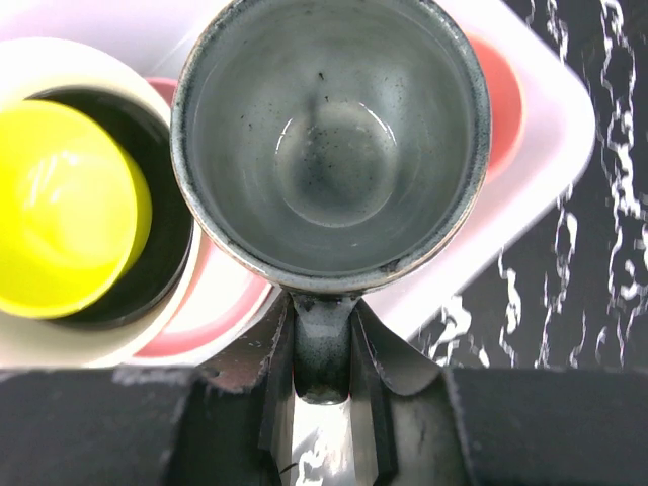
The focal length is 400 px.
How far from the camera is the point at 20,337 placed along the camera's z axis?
230 mm

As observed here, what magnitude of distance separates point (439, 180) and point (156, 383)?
0.10 m

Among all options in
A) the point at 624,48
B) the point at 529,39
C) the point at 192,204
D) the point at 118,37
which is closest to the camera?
the point at 192,204

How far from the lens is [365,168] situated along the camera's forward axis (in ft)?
0.45

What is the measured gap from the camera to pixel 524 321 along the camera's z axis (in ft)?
1.15

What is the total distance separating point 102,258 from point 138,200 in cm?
5.7

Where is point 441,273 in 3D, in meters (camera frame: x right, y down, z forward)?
(0.063, 0.015, 0.221)

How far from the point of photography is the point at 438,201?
10.8 centimetres

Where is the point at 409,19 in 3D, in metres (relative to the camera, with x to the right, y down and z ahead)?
(0.022, -0.060, 0.104)

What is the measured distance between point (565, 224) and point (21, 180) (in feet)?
1.35

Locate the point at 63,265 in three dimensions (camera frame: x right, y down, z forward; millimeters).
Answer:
(-161, 11, 239)

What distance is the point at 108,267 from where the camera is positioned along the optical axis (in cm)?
23.2

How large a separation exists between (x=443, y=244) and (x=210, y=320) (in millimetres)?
220

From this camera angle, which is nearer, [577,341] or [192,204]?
[192,204]

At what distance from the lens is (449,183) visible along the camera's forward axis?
4.19 inches

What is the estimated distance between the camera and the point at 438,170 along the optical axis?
11.5cm

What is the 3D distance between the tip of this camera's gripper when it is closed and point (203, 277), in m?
0.15

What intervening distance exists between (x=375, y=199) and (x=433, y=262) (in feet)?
0.34

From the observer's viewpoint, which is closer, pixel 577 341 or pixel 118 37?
pixel 118 37

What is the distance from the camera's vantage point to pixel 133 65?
1.030 ft

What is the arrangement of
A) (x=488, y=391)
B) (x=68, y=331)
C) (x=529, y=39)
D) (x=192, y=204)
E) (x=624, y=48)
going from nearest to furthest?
1. (x=488, y=391)
2. (x=192, y=204)
3. (x=529, y=39)
4. (x=68, y=331)
5. (x=624, y=48)

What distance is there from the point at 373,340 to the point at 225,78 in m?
0.08

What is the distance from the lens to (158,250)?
23.1cm

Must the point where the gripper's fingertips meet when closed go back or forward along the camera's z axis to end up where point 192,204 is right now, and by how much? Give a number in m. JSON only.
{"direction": "back", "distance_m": 0.049}

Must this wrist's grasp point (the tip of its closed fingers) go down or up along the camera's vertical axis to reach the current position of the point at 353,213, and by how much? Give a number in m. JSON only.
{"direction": "up", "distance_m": 0.031}

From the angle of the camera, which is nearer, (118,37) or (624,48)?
(118,37)

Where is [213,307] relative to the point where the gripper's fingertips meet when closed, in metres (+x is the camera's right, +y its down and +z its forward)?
(-0.079, 0.023, 0.130)
